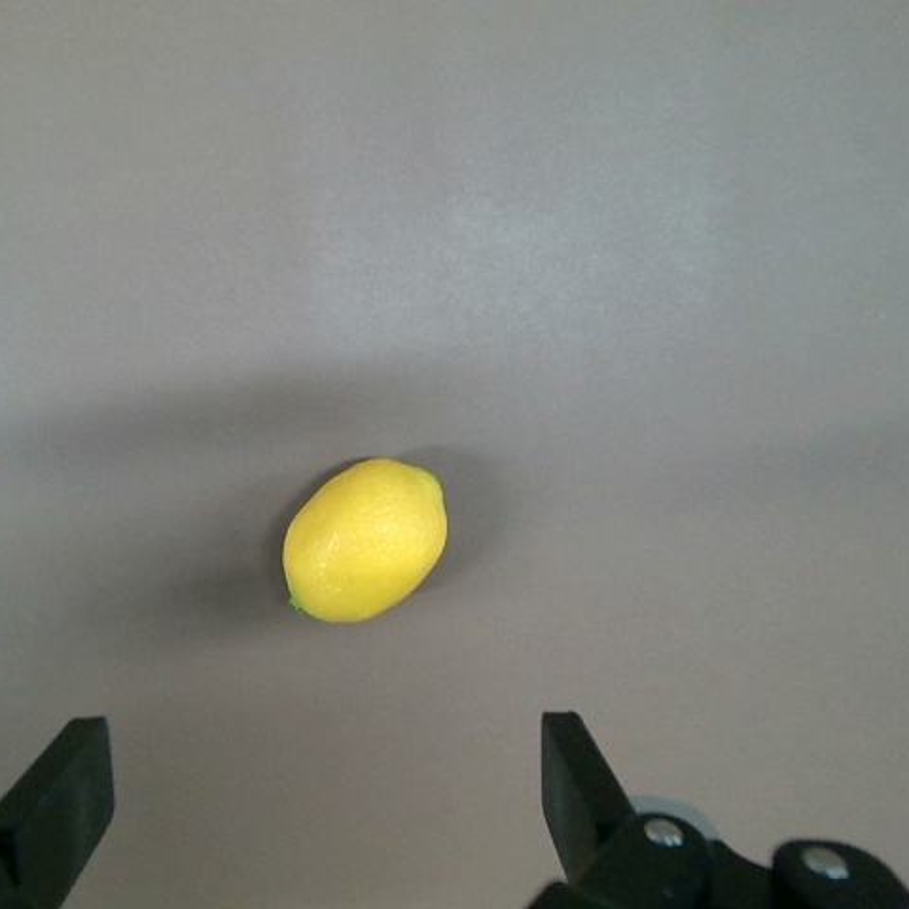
A grasp on the lemon near (364, 540) requires a jaw opening of about 8.7 cm.
The camera is separated from the lemon near (364, 540) by 32.6 cm.
